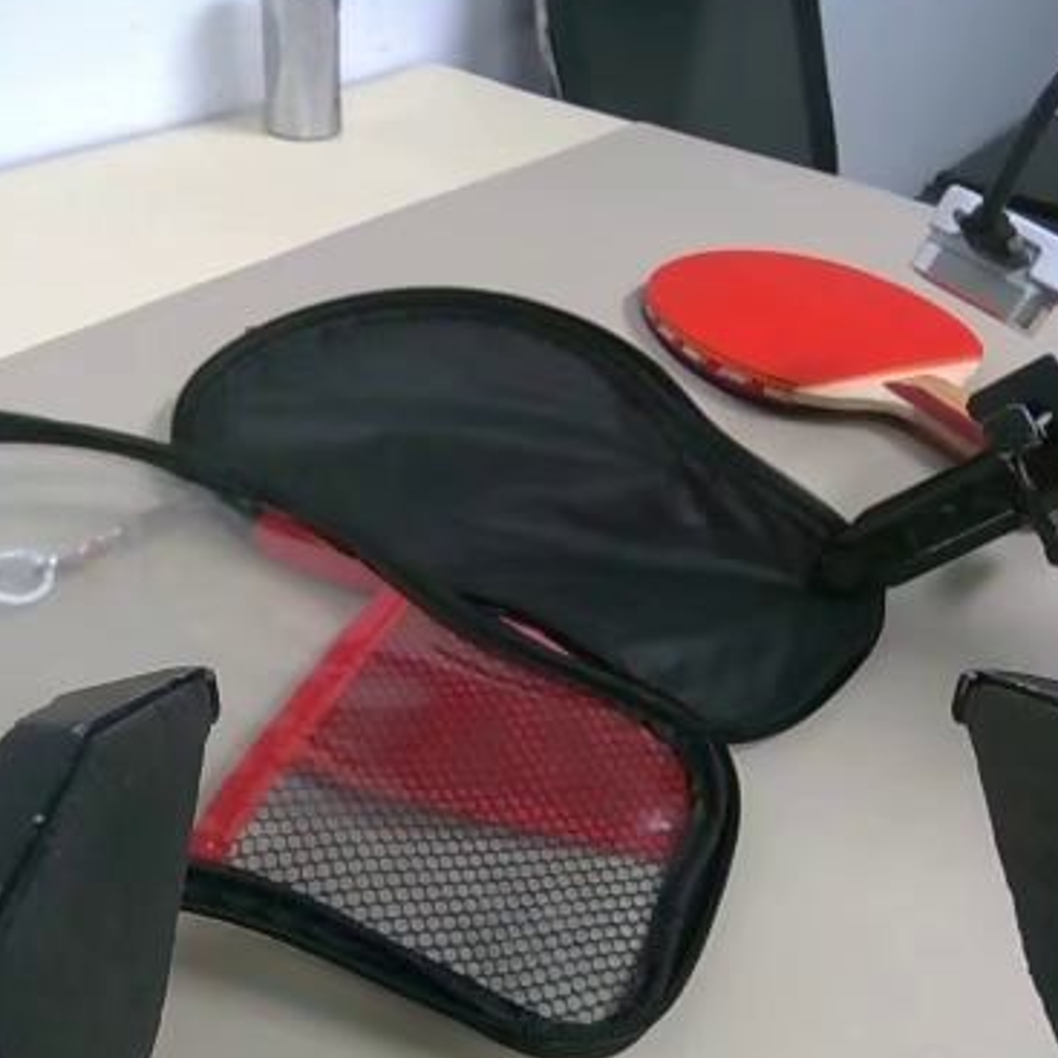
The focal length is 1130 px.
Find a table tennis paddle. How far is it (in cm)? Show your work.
Pixel: (782, 330)
Endpoints: (643, 294), (970, 376)
Size in pixels = √((970 - 643)² + (376 - 294)²) = 337 px
Actual size ≈ 16.5 cm
Depth = focal length · actual size / size in pixels = 1130 · 16.5 / 337 = 55.3 cm
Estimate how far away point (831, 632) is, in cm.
38.9
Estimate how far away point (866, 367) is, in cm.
52.9
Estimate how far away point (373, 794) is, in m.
0.306
